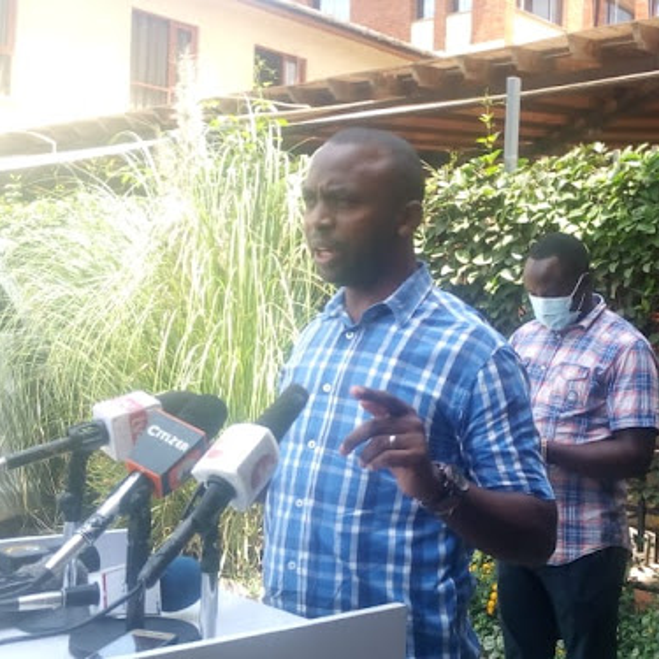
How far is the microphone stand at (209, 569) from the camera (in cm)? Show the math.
Edges: (211, 519), (208, 638)
Physical size across the view ≈ 15.7 cm
Apparent size = √((211 − 208)² + (638 − 519)²) = 119 px
Focal length ≈ 1100 px
Depth = focal length × physical size ÷ apparent size = 1100 × 15.7 ÷ 119 = 145.1 cm
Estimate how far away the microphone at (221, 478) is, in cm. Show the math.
Edges: (299, 385), (142, 585)
Physical size across the view ≈ 32.6 cm
Apparent size = √((299 − 142)² + (585 − 385)²) = 254 px
Depth = focal length × physical size ÷ apparent size = 1100 × 32.6 ÷ 254 = 141.2 cm
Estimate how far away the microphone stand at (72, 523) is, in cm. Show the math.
Edges: (90, 452), (39, 633)
Physical size across the view ≈ 27.7 cm
Apparent size = √((90 − 39)² + (633 − 452)²) = 188 px
Depth = focal length × physical size ÷ apparent size = 1100 × 27.7 ÷ 188 = 162.1 cm
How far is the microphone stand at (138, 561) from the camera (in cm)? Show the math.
Edges: (141, 477), (137, 628)
Physical size across the view ≈ 21.2 cm
Apparent size = √((141 − 137)² + (628 − 477)²) = 151 px
Depth = focal length × physical size ÷ apparent size = 1100 × 21.2 ÷ 151 = 154.4 cm
